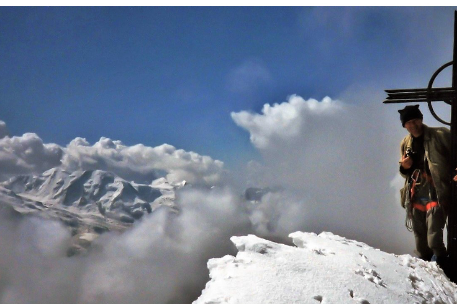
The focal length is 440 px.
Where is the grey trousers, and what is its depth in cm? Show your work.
Position in the image: (429, 232)
Edges: (428, 210), (430, 259)
Size in pixels = sqrt((430 - 428)**2 + (259 - 210)**2) = 49 px
Real size ~ 54.8 cm
Distance from the camera = focal length * real size / size in pixels = 440 * 54.8 / 49 = 492.1 cm
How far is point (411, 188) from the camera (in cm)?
495.1
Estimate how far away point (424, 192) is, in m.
4.907
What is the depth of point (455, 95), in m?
4.648
